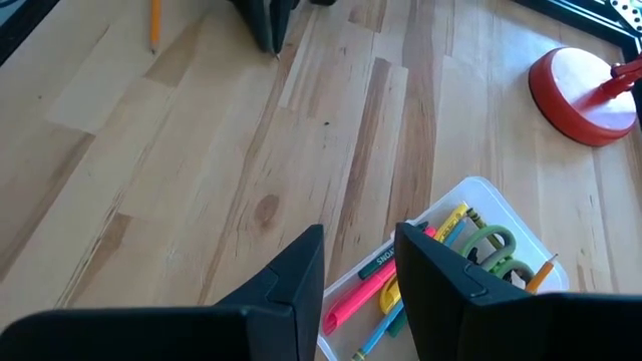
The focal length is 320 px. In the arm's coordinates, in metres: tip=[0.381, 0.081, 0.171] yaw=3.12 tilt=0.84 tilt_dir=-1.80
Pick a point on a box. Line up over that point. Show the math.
Box: at (475, 192)
Going straight down, the gripper lands at: (293, 297)
Offset right in the image ≈ 0.174 m
Offset up in the image ≈ 0.101 m
Image right, in the arm's axes = (cos(yaw), sin(yaw)) = (cos(3.12), sin(3.12)) = (-1.000, 0.022)
Image up, in the arm's axes = (-sin(yaw), cos(yaw)) = (-0.022, -1.000)
Move = offset right × image right + offset up × image up = 0.174 × (-1.000, 0.022) + 0.101 × (-0.022, -1.000) = (-0.176, -0.097) m
Target = tip + move = (0.381, 0.081) + (-0.176, -0.097) = (0.205, -0.016) m
Length of the move = √((-0.176)² + (-0.097)²) = 0.201 m
Already lined up (within 0.02 m)? 0.201 ≥ 0.02, so no
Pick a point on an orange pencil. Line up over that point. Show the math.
Orange pencil: at (547, 267)
Going straight down, the gripper lands at: (293, 297)
Offset right in the image ≈ 0.215 m
Offset up in the image ≈ 0.026 m
Image right, in the arm's axes = (cos(yaw), sin(yaw)) = (cos(3.12), sin(3.12)) = (-1.000, 0.022)
Image up, in the arm's axes = (-sin(yaw), cos(yaw)) = (-0.022, -1.000)
Move = offset right × image right + offset up × image up = 0.215 × (-1.000, 0.022) + 0.026 × (-0.022, -1.000) = (-0.216, -0.021) m
Target = tip + move = (0.381, 0.081) + (-0.216, -0.021) = (0.165, 0.060) m
Length of the move = √((-0.216)² + (-0.021)²) = 0.217 m
Already lined up (within 0.02 m)? 0.217 ≥ 0.02, so no
